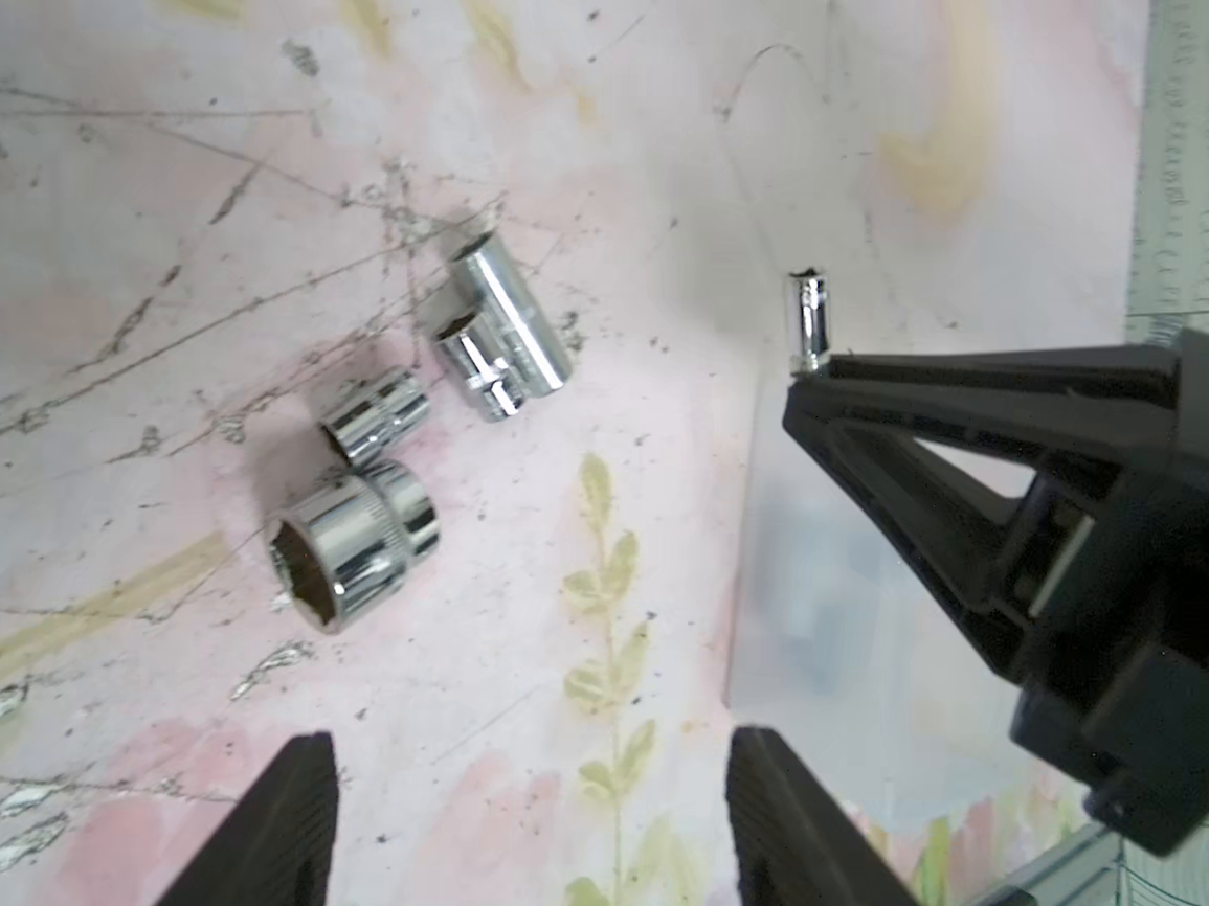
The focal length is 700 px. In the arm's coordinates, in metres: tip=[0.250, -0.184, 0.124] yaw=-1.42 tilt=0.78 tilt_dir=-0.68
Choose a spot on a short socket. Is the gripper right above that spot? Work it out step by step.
Short socket: at (346, 544)
Where the gripper would land: (311, 613)
Offset right in the picture ≈ 0.005 m
Offset up in the picture ≈ 0.017 m
Picture right, in the arm's axes = (cos(yaw), sin(yaw)) = (cos(-1.42), sin(-1.42)) = (0.150, -0.989)
Picture up, in the arm's axes = (-sin(yaw), cos(yaw)) = (0.989, 0.150)
Move = offset right × picture right + offset up × picture up = 0.005 × (0.150, -0.989) + 0.017 × (0.989, 0.150) = (0.018, -0.002) m
New position = tip + move = (0.250, -0.184) + (0.018, -0.002) = (0.268, -0.186) m
Distance to move = √(0.018² + (-0.002)²) = 0.018 m
Lined up (within 0.02 m)? 0.018 < 0.02, so yes
